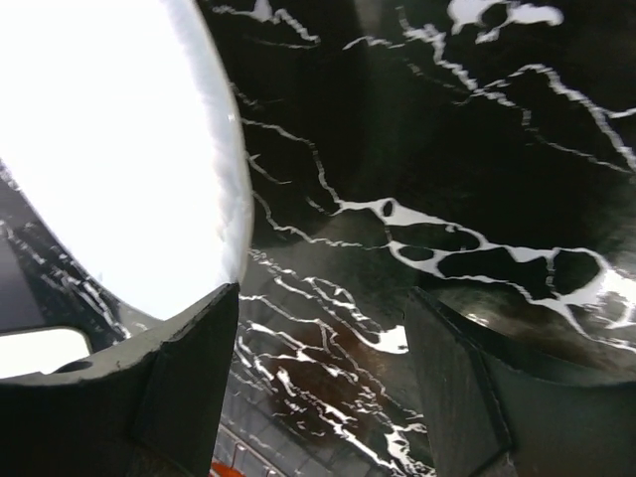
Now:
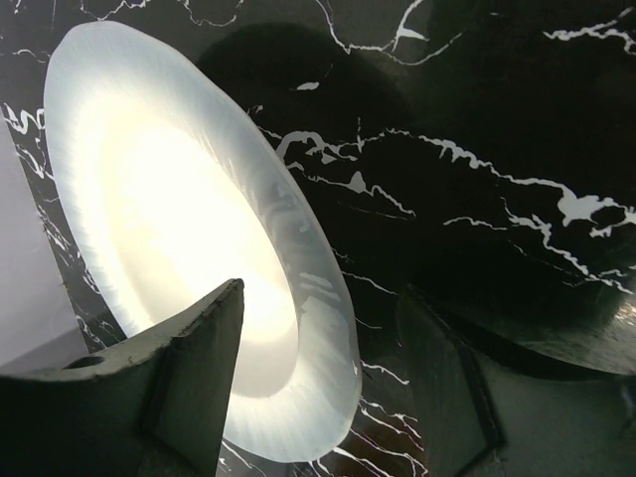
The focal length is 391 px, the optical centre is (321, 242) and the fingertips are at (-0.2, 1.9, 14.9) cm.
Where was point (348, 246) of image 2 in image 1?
[257, 90]
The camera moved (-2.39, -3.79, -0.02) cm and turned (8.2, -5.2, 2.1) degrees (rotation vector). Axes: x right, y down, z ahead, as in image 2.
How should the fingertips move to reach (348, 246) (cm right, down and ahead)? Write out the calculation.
Same point in image 1: (257, 90)
Lens distortion: small
Without the rotation = (257, 90) rotated by (-8.2, 5.2, -2.1) degrees = (291, 154)
Parallax in y = 154 - 246 = -92 px
Pixels from centre = 154 - 242 = -88 px
Depth = (focal length × move down - pixels from centre × move ahead) / parallax = (391 × (-3.79) - (-88) × (-0.02)) / (-92) = (-1481.89 - 1.76) / (-92) = -1483.65 / (-92) = 16.1 cm
Right of the camera = (x - centre x) × depth / focal length = (348 - 321) × 16.1 / 391 = 1.1 cm
Down from the camera = (y - centre y) × depth / focal length = (246 - 242) × 16.1 / 391 = 0.2 cm
Offset = (right, down, depth) - fingertips = (1.1, 0.2, 16.1) - (-0.2, 1.9, 14.9) = (1.3, -1.7, 1.2) cm
Between the fingers? no
